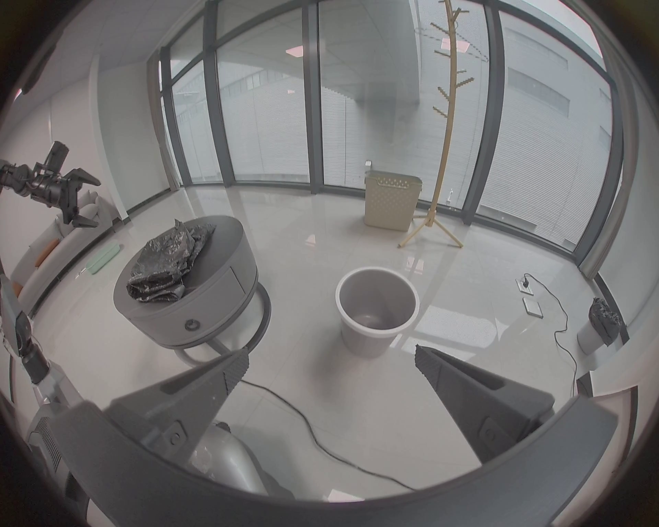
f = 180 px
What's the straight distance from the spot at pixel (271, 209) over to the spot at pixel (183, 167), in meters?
Roughly 2.73 m.

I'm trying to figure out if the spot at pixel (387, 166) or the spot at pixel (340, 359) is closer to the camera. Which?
It's the spot at pixel (340, 359).

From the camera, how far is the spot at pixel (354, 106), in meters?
It's roughly 1.22 m from the lens.

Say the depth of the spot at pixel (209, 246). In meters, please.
The spot at pixel (209, 246) sits about 0.47 m away.

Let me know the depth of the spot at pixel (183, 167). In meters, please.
Its depth is about 2.48 m.

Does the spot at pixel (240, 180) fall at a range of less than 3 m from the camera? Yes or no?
Yes.

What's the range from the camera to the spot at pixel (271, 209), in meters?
1.53 m or so.

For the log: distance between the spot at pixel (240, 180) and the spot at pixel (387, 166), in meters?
2.00 m or so.

